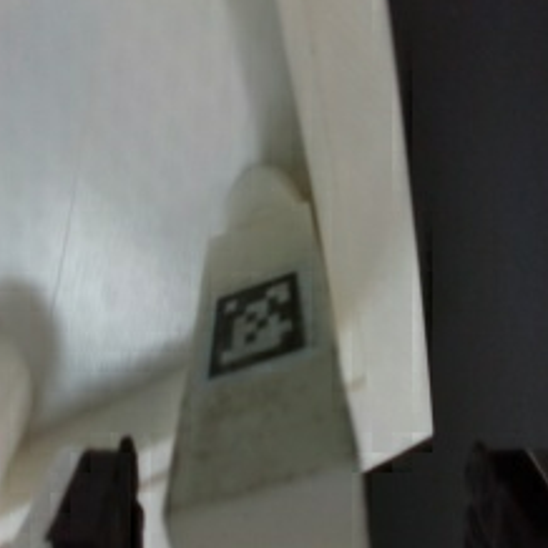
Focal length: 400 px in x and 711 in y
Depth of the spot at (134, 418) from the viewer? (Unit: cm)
about 15 centimeters
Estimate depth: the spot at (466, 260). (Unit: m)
about 0.15 meters
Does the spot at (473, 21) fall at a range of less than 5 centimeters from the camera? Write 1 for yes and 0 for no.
0
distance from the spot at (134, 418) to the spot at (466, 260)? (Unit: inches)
about 5 inches
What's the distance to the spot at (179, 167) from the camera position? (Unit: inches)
about 5 inches
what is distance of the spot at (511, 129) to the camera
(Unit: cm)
about 14 centimeters
